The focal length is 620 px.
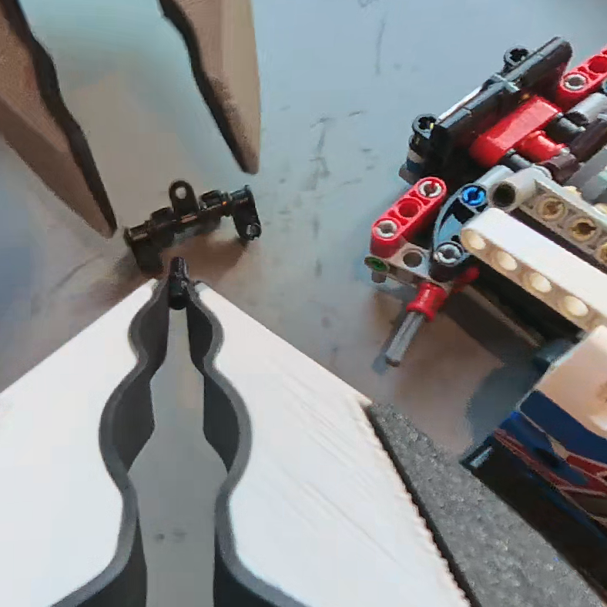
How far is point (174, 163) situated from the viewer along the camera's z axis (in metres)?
0.21

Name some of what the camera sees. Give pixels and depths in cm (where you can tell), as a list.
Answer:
- assembly [189, 219]: 19.0 cm
- tiny black pin [177, 282]

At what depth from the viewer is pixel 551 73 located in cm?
18.0

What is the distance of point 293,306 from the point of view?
18.7 cm

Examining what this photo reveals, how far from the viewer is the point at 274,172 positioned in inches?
8.22

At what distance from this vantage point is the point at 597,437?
0.13m

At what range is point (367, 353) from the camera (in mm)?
180

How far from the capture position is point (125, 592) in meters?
0.07

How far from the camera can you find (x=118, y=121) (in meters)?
0.22
